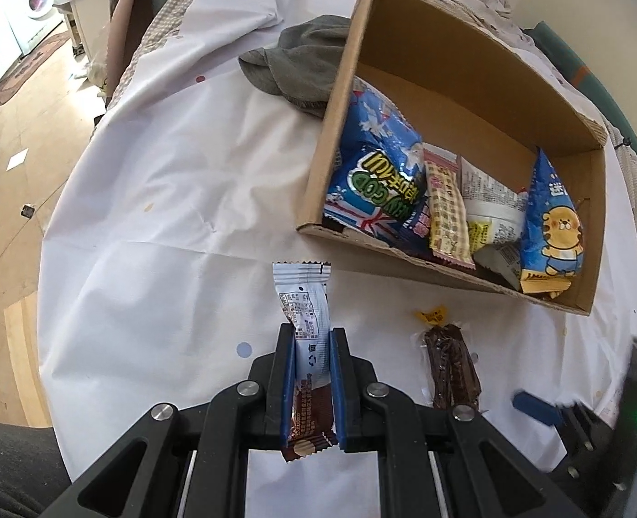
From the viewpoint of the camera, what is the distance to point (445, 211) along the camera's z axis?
17.5 centimetres

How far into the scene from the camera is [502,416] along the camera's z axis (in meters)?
0.20

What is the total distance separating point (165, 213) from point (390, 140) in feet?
0.56

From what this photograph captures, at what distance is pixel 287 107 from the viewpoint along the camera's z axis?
24.3 centimetres

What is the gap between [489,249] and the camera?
21.7cm

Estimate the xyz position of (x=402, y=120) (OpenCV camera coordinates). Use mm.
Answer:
(60, -98, 176)

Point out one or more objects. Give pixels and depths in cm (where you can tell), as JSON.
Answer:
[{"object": "cardboard box", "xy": [322, 153]}, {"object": "white sheet", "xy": [163, 199], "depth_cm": 19.4}, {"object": "grey cloth", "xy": [300, 62], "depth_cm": 23.2}, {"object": "blue bear bag", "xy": [554, 231]}]

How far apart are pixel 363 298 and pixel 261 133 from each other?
16.6 centimetres

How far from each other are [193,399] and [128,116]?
24.7 centimetres

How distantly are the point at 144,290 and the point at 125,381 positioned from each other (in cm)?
6.7

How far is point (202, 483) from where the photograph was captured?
41 millimetres

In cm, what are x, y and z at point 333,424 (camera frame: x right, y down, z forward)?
(0.6, 6.7, 10.1)

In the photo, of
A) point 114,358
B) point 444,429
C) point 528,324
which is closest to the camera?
point 444,429

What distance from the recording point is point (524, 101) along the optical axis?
179mm

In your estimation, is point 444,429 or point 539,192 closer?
point 444,429

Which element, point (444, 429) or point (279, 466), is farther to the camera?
point (279, 466)

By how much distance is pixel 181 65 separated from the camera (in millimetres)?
209

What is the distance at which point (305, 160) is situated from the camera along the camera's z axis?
23.0cm
